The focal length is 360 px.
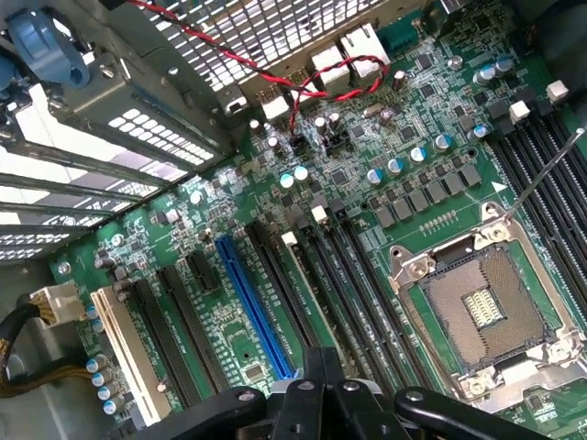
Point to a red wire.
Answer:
[303, 87]

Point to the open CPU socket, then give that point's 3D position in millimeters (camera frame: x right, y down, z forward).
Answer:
(486, 313), at (108, 49, 199)

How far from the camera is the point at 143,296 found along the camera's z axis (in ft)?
0.704

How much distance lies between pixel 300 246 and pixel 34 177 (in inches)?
5.20

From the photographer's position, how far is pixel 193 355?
214 millimetres

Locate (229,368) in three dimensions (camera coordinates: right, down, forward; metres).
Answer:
(-0.038, 0.088, 0.218)

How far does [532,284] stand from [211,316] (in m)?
0.184

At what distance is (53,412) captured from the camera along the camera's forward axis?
200 mm

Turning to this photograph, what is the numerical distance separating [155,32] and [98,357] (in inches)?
7.71

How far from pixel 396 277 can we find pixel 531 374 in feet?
0.278

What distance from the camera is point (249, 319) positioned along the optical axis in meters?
0.217

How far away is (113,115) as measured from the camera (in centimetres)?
12.5

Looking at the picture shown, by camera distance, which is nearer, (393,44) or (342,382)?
(342,382)

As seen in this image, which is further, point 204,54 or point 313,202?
point 313,202

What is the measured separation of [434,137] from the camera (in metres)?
0.205

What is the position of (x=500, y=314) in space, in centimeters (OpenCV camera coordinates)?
(11.5, 5.0, 19.8)

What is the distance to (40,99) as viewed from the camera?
0.116 meters

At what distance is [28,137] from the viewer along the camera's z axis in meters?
0.121

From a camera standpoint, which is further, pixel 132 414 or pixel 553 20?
pixel 132 414
